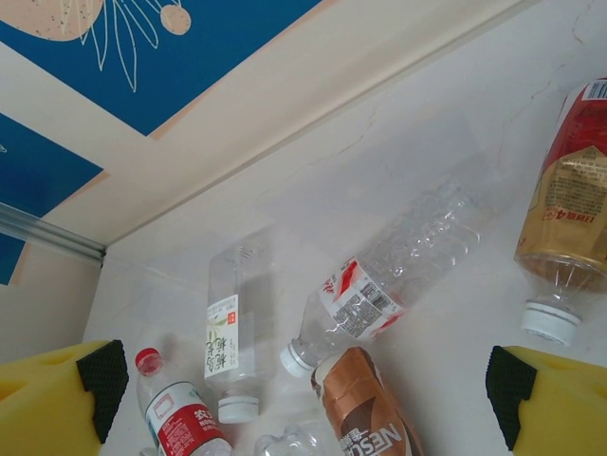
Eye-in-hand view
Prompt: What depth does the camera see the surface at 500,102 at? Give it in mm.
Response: 372 mm

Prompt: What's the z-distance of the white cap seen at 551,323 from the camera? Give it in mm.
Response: 232 mm

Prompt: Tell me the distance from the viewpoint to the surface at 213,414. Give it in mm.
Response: 431 mm

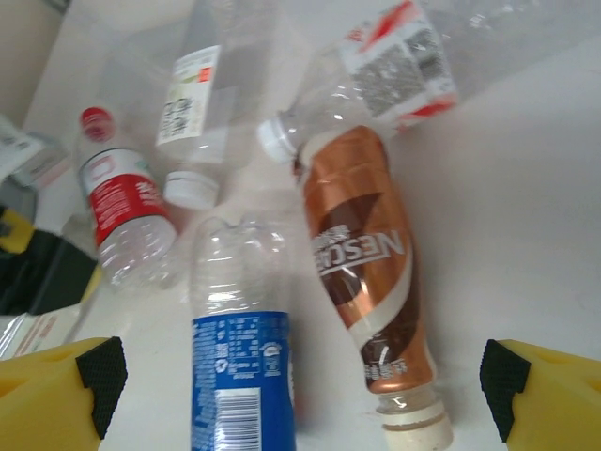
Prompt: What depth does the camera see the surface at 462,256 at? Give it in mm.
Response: 206 mm

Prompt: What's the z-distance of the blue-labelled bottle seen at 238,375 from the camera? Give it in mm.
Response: 198 mm

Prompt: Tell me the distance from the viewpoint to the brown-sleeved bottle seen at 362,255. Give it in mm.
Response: 176 mm

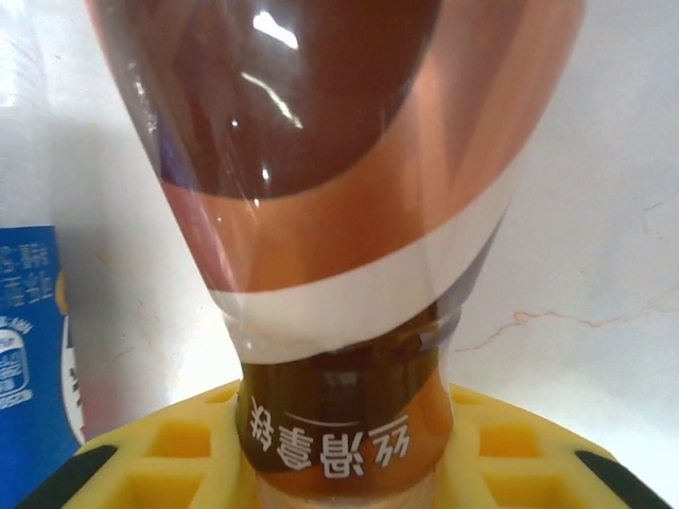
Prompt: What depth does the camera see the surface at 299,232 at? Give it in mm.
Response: 45 mm

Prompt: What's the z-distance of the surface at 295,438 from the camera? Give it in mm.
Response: 58 mm

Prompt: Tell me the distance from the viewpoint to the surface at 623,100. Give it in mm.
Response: 110 mm

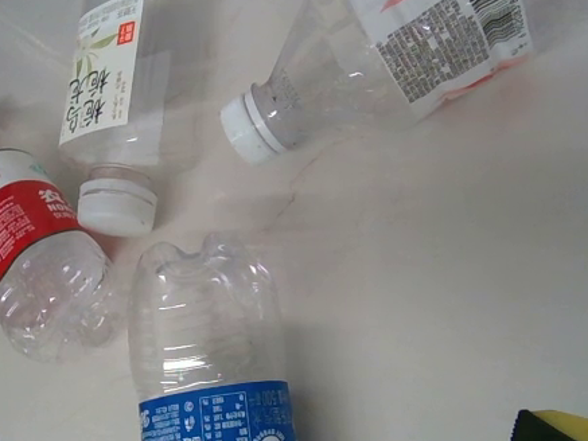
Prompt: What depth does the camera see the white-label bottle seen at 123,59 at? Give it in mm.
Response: 271 mm

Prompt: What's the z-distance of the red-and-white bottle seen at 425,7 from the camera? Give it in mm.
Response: 187 mm

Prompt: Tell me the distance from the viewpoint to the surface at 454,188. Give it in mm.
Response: 225 mm

